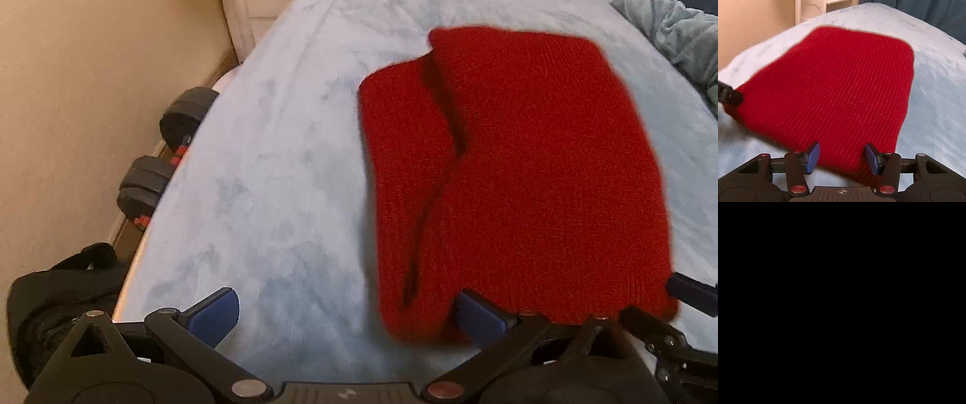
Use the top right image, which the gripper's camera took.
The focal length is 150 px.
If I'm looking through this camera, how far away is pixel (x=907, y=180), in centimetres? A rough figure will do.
19 centimetres
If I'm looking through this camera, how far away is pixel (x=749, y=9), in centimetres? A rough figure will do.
63 centimetres
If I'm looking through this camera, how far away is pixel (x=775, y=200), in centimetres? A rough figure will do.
5 centimetres
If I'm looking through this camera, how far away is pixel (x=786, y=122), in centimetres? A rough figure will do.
17 centimetres
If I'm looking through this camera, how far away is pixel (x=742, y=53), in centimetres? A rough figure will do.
36 centimetres
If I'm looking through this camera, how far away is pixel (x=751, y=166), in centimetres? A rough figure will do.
7 centimetres
